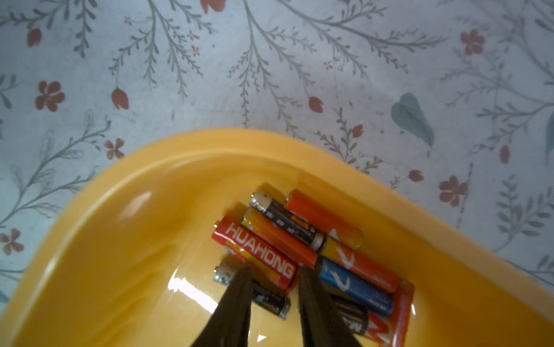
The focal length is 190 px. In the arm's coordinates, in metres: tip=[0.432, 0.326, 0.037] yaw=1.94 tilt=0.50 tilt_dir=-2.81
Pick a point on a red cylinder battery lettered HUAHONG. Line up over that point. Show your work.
Red cylinder battery lettered HUAHONG: at (257, 253)
Where the gripper would land: (275, 280)
Error right in the image ≈ -0.009 m
Error up in the image ≈ 0.012 m
Image right, in the arm's axes = (cos(yaw), sin(yaw)) = (cos(1.94), sin(1.94)) = (-0.361, 0.933)
Image up, in the arm's axes = (-sin(yaw), cos(yaw)) = (-0.933, -0.361)
Move = error right · image right + error up · image up = -0.009 · (-0.361, 0.933) + 0.012 · (-0.933, -0.361) = (-0.008, -0.013) m
Target = tip + move = (0.432, 0.326) + (-0.008, -0.013) = (0.424, 0.313) m
Distance to move = √((-0.008)² + (-0.013)²) = 0.015 m
Lined up before moving (within 0.02 m)? 0.015 < 0.02, so yes
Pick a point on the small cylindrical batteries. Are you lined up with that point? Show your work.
Small cylindrical batteries: at (301, 251)
Where the gripper would land: (275, 280)
Error right in the image ≈ 0.012 m
Error up in the image ≈ 0.012 m
Image right, in the arm's axes = (cos(yaw), sin(yaw)) = (cos(1.94), sin(1.94)) = (-0.361, 0.933)
Image up, in the arm's axes = (-sin(yaw), cos(yaw)) = (-0.933, -0.361)
Move = error right · image right + error up · image up = 0.012 · (-0.361, 0.933) + 0.012 · (-0.933, -0.361) = (-0.016, 0.007) m
Target = tip + move = (0.432, 0.326) + (-0.016, 0.007) = (0.416, 0.333) m
Distance to move = √((-0.016)² + 0.007²) = 0.017 m
Lined up (within 0.02 m)? 0.017 < 0.02, so yes
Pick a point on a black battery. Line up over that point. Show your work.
Black battery: at (267, 298)
Where the gripper would land: (275, 280)
Error right in the image ≈ -0.004 m
Error up in the image ≈ -0.010 m
Image right, in the arm's axes = (cos(yaw), sin(yaw)) = (cos(1.94), sin(1.94)) = (-0.361, 0.933)
Image up, in the arm's axes = (-sin(yaw), cos(yaw)) = (-0.933, -0.361)
Move = error right · image right + error up · image up = -0.004 · (-0.361, 0.933) + (-0.010) · (-0.933, -0.361) = (0.011, 0.000) m
Target = tip + move = (0.432, 0.326) + (0.011, 0.000) = (0.443, 0.326) m
Distance to move = √(0.011² + 0.000²) = 0.011 m
Lined up before moving (within 0.02 m)? 0.011 < 0.02, so yes
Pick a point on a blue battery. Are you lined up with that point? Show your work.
Blue battery: at (354, 285)
Where the gripper would land: (275, 280)
Error right in the image ≈ 0.039 m
Error up in the image ≈ -0.003 m
Image right, in the arm's axes = (cos(yaw), sin(yaw)) = (cos(1.94), sin(1.94)) = (-0.361, 0.933)
Image up, in the arm's axes = (-sin(yaw), cos(yaw)) = (-0.933, -0.361)
Move = error right · image right + error up · image up = 0.039 · (-0.361, 0.933) + (-0.003) · (-0.933, -0.361) = (-0.011, 0.037) m
Target = tip + move = (0.432, 0.326) + (-0.011, 0.037) = (0.421, 0.363) m
Distance to move = √((-0.011)² + 0.037²) = 0.039 m
Lined up (within 0.02 m)? 0.039 ≥ 0.02, so no
